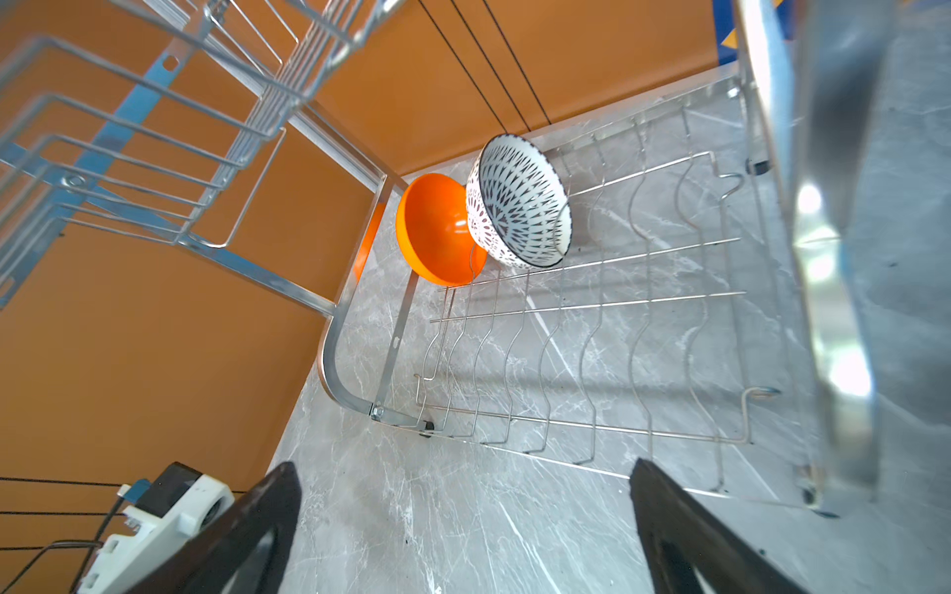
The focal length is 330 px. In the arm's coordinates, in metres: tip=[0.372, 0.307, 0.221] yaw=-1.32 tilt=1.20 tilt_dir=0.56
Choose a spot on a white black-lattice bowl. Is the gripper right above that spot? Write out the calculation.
White black-lattice bowl: pixel (516, 201)
Going straight down, the gripper lands at: (647, 513)
Error right in the image: about -0.030 m
Error up in the image: about 0.250 m
Image right, in the arm's axes = (cos(yaw), sin(yaw)) = (cos(-1.32), sin(-1.32)) = (0.248, -0.969)
Image up, in the arm's axes = (-sin(yaw), cos(yaw)) = (0.969, 0.248)
Move = error right * image right + error up * image up = -0.030 * (0.248, -0.969) + 0.250 * (0.969, 0.248) = (0.235, 0.091) m
New position = tip + move = (0.372, 0.307) + (0.235, 0.091) = (0.607, 0.398) m
Distance to move = sqrt(0.235^2 + 0.091^2) = 0.252 m
Lined up (within 0.02 m)? 0.252 >= 0.02, so no
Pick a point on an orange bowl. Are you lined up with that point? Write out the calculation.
Orange bowl: pixel (441, 250)
Going straight down, the gripper lands at: (647, 513)
Error right in the image: about -0.119 m
Error up in the image: about 0.228 m
Image right, in the arm's axes = (cos(yaw), sin(yaw)) = (cos(-1.32), sin(-1.32)) = (0.248, -0.969)
Image up, in the arm's axes = (-sin(yaw), cos(yaw)) = (0.969, 0.248)
Move = error right * image right + error up * image up = -0.119 * (0.248, -0.969) + 0.228 * (0.969, 0.248) = (0.191, 0.172) m
New position = tip + move = (0.372, 0.307) + (0.191, 0.172) = (0.563, 0.479) m
Distance to move = sqrt(0.191^2 + 0.172^2) = 0.257 m
Lined up (within 0.02 m)? 0.257 >= 0.02, so no
